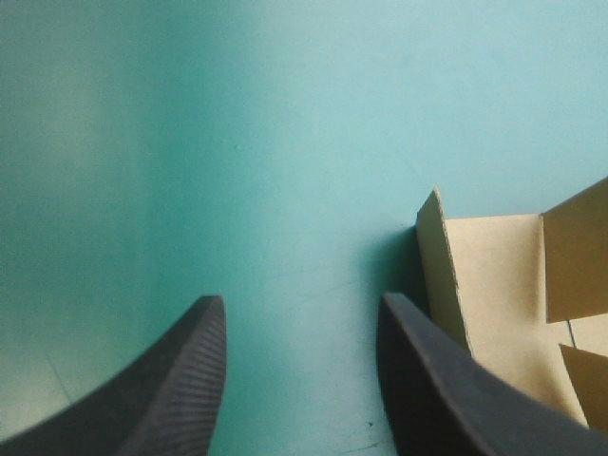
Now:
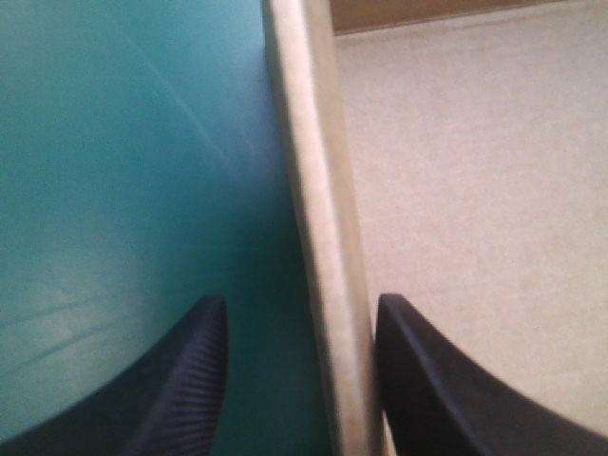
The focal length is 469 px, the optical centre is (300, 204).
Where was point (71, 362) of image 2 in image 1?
[351, 289]
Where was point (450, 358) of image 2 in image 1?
on the gripper
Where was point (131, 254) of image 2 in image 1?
[385, 237]
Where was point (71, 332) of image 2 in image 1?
[352, 273]
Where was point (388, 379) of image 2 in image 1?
on the gripper
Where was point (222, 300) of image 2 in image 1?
on the gripper
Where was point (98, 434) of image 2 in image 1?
on the gripper
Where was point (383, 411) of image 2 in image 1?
on the gripper
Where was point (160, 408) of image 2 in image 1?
on the gripper
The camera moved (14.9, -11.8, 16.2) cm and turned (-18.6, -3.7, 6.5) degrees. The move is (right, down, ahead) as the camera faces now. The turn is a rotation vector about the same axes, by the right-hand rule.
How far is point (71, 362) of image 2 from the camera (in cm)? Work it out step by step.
Same point in image 1: (351, 289)
Lens distortion: small
With the camera's turn undone = (351, 289) rotated by (18.6, 3.7, -6.5) degrees = (383, 128)
Shift in x = 383 - 71 = 312 px
Pixels from centre = 383 - 300 = 83 px
Depth = (focal length · move right - pixels from centre · move ahead) / shift = (469 · 14.9 - 83 · 16.2) / 312 = (6988.1 - 1344.6) / 312 = 5643.5 / 312 = 18.1 cm
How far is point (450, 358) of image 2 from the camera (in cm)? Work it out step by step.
Same point in image 1: it moves with the camera, so can't triangulate
Depth ≈ 8.5 cm
